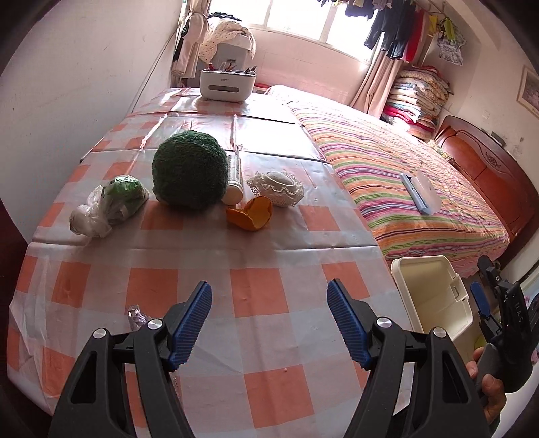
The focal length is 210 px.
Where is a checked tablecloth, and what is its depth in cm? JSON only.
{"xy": [256, 303], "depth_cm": 20.0}
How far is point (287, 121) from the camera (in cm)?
61.3
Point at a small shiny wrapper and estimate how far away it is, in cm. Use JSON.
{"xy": [135, 315], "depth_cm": 14.0}
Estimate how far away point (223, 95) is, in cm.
61.9
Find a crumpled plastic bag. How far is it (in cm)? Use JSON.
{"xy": [108, 206], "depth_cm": 18.7}
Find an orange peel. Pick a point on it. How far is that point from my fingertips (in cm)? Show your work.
Where the fingertips would meet: pixel (269, 282), depth ≈ 13.1 cm
Orange peel: pixel (250, 213), depth ≈ 25.2 cm
Forward = object depth - fingertip depth = 25.2 - 13.1 = 12.1 cm
Right of the fingertips ≈ -2.3 cm
Down from the fingertips ≈ -5.4 cm
Total distance = √(forward² + right² + down²) = √(12.1² + (-2.3)² + (-5.4)²) = 13.4 cm
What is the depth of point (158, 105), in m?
0.54
